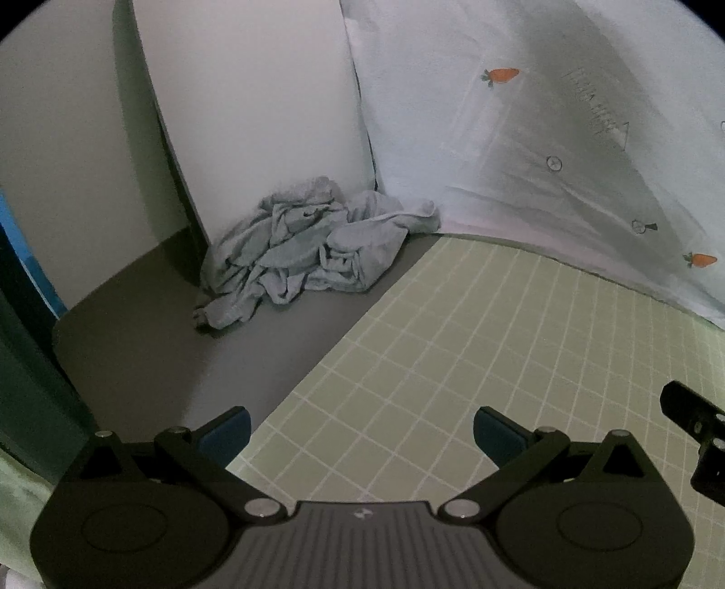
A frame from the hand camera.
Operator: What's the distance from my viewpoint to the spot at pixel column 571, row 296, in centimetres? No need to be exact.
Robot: 44 cm
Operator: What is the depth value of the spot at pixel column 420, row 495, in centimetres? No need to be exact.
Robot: 27 cm
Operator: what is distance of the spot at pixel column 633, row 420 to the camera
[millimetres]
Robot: 293 mm
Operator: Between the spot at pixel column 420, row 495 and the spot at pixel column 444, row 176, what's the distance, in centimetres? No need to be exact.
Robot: 51 cm
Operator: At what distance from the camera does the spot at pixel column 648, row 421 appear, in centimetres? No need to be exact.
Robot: 29 cm
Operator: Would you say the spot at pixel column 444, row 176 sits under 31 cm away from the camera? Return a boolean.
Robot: false
